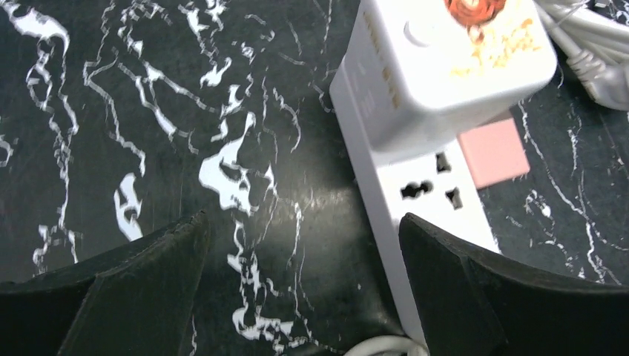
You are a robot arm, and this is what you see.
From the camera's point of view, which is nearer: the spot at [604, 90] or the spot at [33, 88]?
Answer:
spot at [33, 88]
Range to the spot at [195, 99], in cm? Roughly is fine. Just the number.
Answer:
18
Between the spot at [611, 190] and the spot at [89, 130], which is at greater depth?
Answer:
spot at [611, 190]
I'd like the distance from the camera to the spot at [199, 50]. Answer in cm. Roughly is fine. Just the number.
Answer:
19
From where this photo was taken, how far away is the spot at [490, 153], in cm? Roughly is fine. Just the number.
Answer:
17
